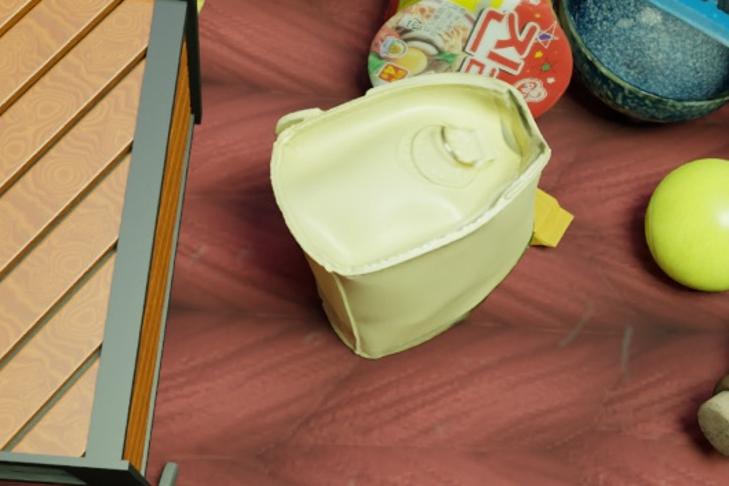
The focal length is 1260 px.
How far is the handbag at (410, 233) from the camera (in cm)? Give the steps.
Endpoints: (300, 249), (545, 139)
Physical span ≈ 11.9 cm
Apparent span = √((545 − 300)² + (249 − 139)²) = 269 px
Distance from the camera = focal length × physical span ÷ apparent span = 1260 × 11.9 ÷ 269 = 55.7 cm
